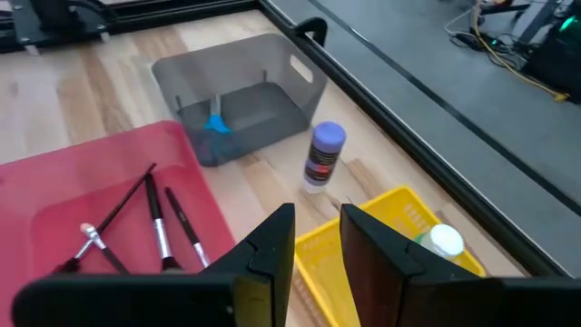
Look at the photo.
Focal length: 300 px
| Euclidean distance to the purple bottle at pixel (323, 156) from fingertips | 20 cm |
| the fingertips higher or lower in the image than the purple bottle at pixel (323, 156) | lower |
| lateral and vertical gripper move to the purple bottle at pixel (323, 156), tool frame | 2 cm to the right, then 5 cm down |
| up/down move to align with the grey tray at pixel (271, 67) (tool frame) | 4 cm up |
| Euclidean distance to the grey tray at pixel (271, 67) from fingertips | 41 cm |
